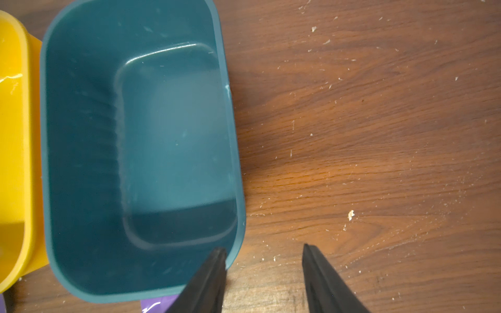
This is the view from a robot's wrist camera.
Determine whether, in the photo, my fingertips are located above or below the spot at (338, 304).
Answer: above
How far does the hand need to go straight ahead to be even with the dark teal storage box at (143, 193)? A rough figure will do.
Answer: roughly 100 millimetres
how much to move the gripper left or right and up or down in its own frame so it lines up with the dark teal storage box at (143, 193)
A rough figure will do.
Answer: left 132 millimetres, then down 38 millimetres
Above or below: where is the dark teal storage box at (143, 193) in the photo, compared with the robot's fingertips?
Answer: above
